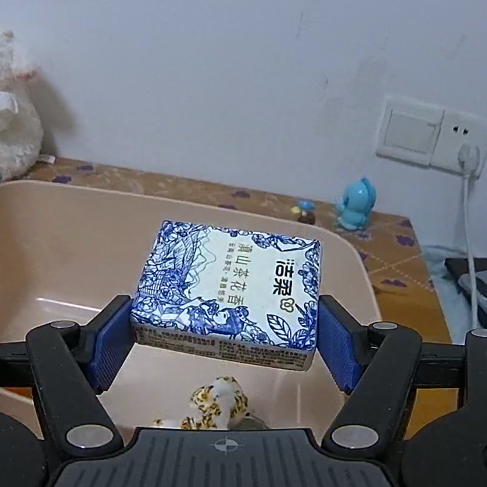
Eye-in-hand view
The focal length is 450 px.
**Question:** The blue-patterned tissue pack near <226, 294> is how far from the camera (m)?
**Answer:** 0.136 m.

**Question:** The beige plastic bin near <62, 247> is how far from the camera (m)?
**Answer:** 0.375 m.

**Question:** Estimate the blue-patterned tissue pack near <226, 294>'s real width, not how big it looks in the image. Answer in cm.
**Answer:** 5.6 cm.

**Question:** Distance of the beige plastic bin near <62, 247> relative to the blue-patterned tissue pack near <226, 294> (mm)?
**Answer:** 278 mm.

